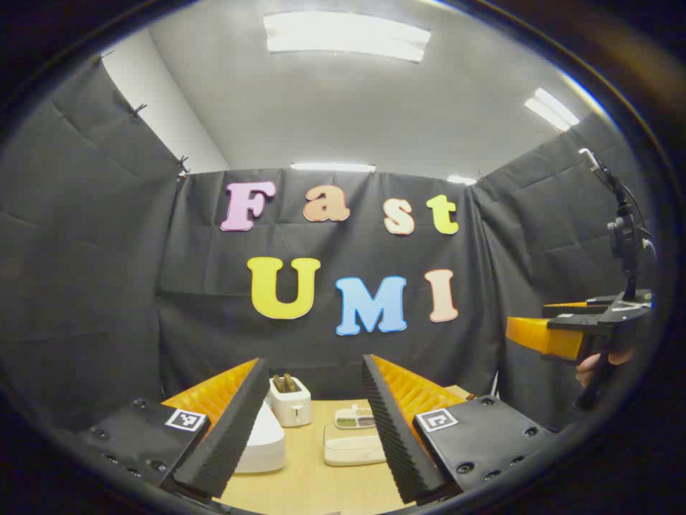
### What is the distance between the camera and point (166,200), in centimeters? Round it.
Around 103 cm.

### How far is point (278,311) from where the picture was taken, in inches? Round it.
That's 40 in.

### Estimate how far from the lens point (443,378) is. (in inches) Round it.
40 in from the camera.

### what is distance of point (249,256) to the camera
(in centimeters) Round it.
Depth: 107 cm.

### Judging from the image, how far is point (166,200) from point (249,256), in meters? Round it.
0.70 m or so.

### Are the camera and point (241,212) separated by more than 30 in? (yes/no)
yes

